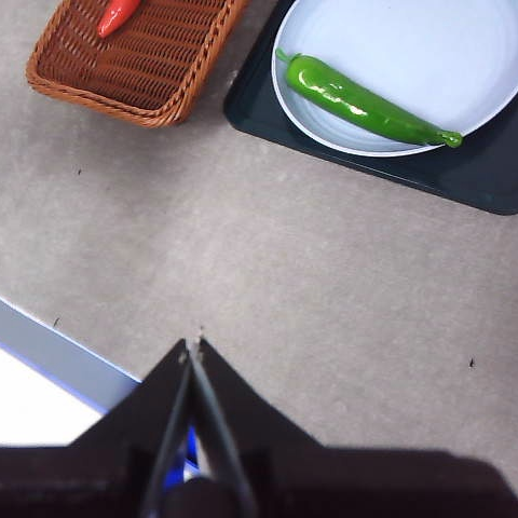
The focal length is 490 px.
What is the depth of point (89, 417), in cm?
42.8
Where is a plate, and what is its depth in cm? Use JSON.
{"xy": [486, 42], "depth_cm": 38.5}
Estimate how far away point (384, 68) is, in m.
0.413
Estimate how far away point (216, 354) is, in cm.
11.8
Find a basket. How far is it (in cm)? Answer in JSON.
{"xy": [152, 65], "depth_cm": 49.2}
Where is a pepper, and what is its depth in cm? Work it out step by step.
Position in the image: (364, 99)
Edges: (287, 66), (436, 145)
Apparent size = √((436 − 287)² + (145 − 66)²) = 169 px
Real size ≈ 13.7 cm
Distance from the camera = focal length × real size ÷ apparent size = 490 × 13.7 ÷ 169 = 39.7 cm
